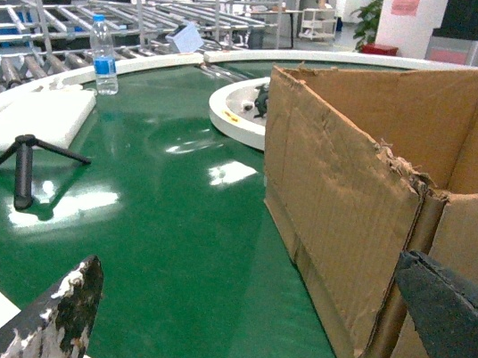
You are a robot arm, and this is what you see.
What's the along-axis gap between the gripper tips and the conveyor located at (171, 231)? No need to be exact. 0.31 metres.
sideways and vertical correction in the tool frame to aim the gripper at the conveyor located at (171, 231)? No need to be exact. Shift 0.08 metres to the left and 0.23 metres down.
